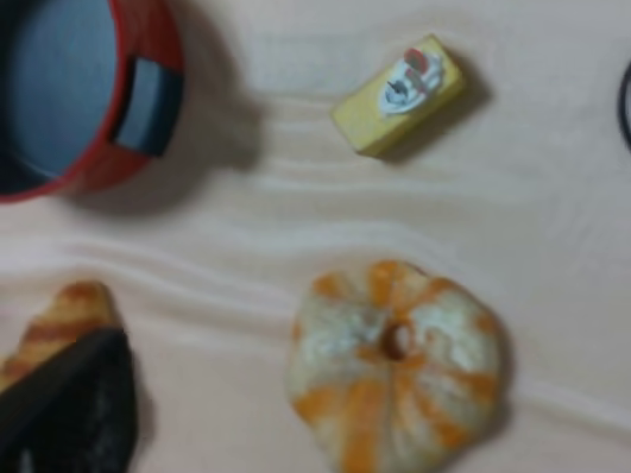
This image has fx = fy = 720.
Query: how long the little yellow cake slice near <426, 77> is in centimeters?
Result: 6.3 cm
